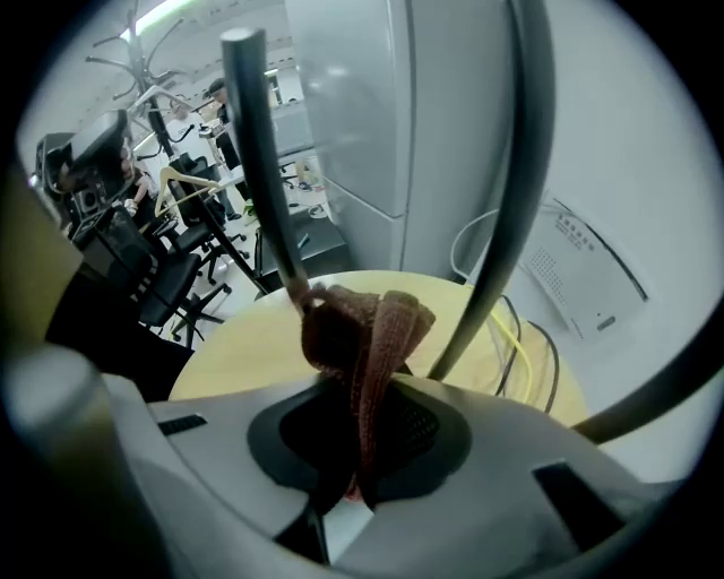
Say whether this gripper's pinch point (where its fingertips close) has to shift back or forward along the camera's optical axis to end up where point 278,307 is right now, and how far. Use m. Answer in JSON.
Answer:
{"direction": "forward", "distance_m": 0.116}

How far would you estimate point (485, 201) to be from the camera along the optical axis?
566mm

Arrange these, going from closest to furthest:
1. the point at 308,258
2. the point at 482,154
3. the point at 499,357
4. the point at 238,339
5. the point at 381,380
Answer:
the point at 381,380
the point at 499,357
the point at 238,339
the point at 482,154
the point at 308,258

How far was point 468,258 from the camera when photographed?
0.79m

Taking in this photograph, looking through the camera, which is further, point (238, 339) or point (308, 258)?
point (308, 258)

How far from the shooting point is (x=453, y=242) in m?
0.64

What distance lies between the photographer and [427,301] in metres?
0.21

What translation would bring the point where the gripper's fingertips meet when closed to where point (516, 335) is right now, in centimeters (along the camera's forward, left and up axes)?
(5.2, -19.1, -0.7)

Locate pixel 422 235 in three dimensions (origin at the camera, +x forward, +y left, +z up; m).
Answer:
(0.490, -0.181, 0.151)

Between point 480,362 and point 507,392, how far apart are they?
46 millimetres

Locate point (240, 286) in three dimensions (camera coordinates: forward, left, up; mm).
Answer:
(1217, 1000, -8)

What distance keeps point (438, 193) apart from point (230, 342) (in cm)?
54.3

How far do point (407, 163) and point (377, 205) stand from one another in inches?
5.13

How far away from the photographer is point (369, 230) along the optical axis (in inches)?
19.54

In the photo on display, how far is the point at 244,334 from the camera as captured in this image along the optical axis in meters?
0.20

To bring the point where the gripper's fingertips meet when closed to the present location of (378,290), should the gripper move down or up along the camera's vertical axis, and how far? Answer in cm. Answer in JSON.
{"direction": "up", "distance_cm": 4.7}

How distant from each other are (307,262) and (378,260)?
27.5 cm

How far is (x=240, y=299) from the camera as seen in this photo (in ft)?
3.73

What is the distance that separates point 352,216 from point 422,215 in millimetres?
243

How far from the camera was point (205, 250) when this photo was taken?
4.031 ft

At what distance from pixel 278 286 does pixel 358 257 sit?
0.35 m

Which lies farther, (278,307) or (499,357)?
(278,307)

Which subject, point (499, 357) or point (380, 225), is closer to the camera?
point (499, 357)

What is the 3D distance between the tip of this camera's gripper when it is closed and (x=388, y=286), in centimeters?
14.2

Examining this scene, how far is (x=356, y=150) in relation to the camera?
13.74 inches

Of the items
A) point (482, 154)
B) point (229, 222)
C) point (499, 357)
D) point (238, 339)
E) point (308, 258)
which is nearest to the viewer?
point (499, 357)

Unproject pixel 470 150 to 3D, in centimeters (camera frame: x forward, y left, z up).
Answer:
(34.4, -29.0, 36.6)
